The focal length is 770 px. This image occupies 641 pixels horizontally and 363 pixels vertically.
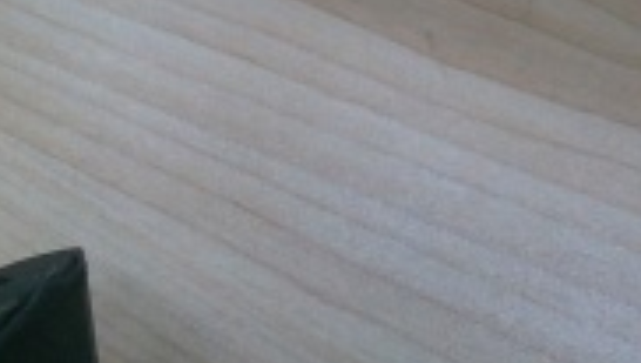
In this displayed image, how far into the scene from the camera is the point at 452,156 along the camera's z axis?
118 mm

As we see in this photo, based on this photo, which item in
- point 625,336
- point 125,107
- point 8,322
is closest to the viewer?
point 8,322

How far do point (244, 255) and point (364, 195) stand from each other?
20 mm

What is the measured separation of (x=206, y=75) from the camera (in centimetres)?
12.8

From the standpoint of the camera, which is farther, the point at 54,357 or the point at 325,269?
the point at 325,269

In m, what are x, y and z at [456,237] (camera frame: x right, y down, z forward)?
(0.020, 0.008, 0.111)

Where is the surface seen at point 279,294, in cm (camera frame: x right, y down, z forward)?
(-0.5, 1.6, 10.8)

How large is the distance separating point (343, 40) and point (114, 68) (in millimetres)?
38

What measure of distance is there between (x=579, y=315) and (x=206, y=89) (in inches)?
2.67

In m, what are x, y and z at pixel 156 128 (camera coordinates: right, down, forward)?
(-0.025, -0.008, 0.123)

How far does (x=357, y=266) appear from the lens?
0.11 metres

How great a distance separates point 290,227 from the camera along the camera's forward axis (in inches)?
4.46

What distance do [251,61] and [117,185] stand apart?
3.0cm

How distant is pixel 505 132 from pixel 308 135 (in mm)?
31

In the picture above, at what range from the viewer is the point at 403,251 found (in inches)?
4.34

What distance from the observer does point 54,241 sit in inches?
4.51

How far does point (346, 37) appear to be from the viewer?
0.429 ft

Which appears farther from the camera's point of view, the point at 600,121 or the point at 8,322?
the point at 600,121

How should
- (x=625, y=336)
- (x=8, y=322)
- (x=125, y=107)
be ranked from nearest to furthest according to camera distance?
(x=8, y=322) → (x=625, y=336) → (x=125, y=107)

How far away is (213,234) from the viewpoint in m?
0.11

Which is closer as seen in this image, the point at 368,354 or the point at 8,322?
the point at 8,322

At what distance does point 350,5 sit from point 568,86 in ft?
0.13

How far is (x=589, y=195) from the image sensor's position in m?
0.11
